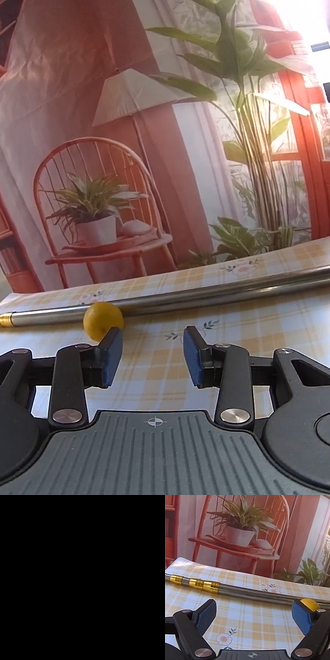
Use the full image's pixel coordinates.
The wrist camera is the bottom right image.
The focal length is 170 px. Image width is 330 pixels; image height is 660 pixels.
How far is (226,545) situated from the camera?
0.822m

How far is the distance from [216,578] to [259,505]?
0.412m

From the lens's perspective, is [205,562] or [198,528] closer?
[198,528]

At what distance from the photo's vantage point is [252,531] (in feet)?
2.542

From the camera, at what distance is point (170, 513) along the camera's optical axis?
2.465 feet

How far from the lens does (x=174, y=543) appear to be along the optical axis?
2.721 feet

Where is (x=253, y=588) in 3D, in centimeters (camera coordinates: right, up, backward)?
(1.7, -3.0, -49.1)

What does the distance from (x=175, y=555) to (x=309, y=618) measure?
88.1cm

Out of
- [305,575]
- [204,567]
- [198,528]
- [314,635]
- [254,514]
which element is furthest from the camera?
[305,575]

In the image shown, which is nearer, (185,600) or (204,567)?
(185,600)

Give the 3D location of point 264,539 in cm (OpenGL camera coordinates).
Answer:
(7.8, 17.9, -79.0)

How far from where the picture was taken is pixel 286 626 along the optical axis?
0.374 metres

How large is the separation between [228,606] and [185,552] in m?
0.570

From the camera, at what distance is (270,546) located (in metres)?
0.805

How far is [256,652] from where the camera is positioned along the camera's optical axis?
62 millimetres

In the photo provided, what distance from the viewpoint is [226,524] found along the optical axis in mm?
767

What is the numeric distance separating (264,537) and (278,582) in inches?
12.39

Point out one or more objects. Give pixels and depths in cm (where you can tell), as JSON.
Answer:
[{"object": "lemon", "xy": [311, 603]}, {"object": "telescopic pole", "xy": [256, 592], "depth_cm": 42.8}]
